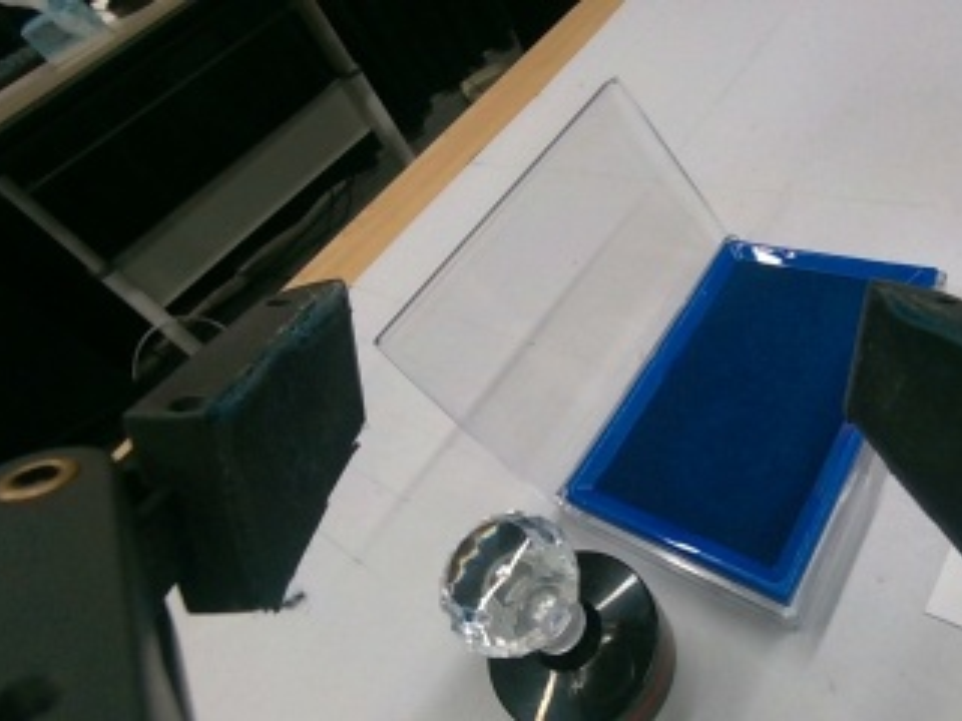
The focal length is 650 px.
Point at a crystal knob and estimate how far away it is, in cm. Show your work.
Pixel: (512, 575)
Endpoints: (504, 515), (515, 656)
Apparent size = √((515 - 504)² + (656 - 515)²) = 141 px
Physical size ≈ 3.2 cm
Distance from the camera = focal length × physical size / apparent size = 650 × 3.2 / 141 = 14.8 cm
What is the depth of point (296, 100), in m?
1.633
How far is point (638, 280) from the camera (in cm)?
26.5
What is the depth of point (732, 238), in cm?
27.5
